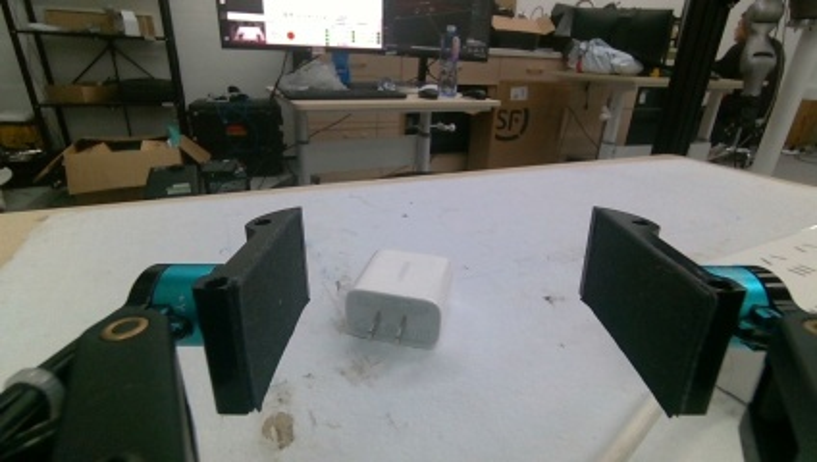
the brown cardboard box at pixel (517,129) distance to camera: 2.70 metres.
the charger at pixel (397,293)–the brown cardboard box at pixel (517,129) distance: 2.69 metres.
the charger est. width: 0.05 metres.
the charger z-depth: 0.20 metres.
